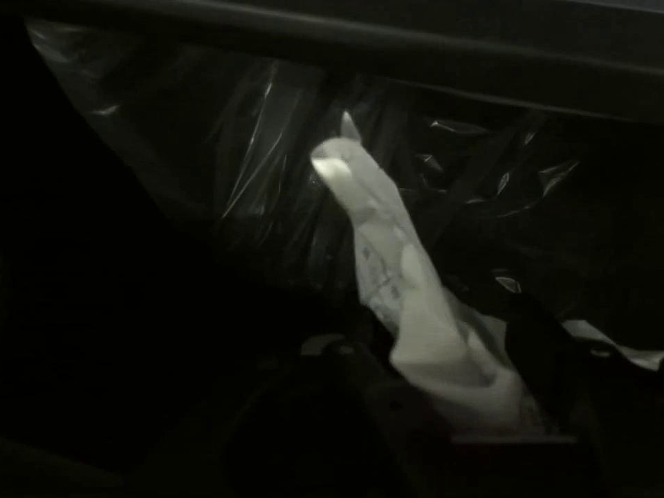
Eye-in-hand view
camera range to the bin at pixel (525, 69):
130 mm
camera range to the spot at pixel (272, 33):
145 mm
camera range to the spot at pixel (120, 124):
281 mm
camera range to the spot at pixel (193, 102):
327 mm
